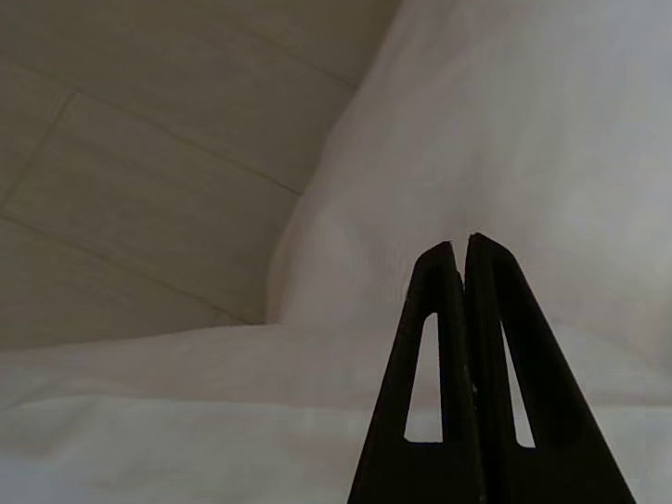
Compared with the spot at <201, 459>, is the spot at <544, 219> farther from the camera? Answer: yes
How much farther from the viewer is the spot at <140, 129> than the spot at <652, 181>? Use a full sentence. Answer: The spot at <140, 129> is more remote from the camera than the spot at <652, 181> by 23.4 in.
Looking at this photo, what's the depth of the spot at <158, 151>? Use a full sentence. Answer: The range from the camera to the spot at <158, 151> is 34.0 in.
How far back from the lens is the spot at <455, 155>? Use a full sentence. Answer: The distance from the camera to the spot at <455, 155> is 11.4 in.
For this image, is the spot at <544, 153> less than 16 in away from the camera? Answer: yes
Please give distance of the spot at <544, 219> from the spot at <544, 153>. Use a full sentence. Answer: The spot at <544, 219> and the spot at <544, 153> sit about 1.3 in from each other.
